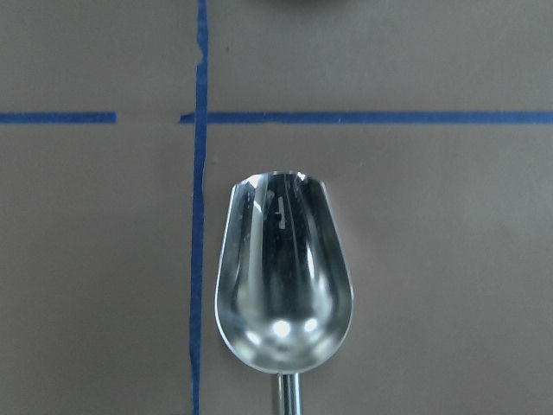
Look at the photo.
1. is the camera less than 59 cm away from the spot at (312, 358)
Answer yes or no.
Yes
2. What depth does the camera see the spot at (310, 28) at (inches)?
12.8 in, roughly.
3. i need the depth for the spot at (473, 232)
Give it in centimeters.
31.5 cm or so.
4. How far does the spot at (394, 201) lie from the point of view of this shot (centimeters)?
Looks like 31.9 cm.
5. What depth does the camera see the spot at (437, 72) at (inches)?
12.5 in or so.
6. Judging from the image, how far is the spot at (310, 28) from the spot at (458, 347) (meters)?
Around 0.281 m, point to point.
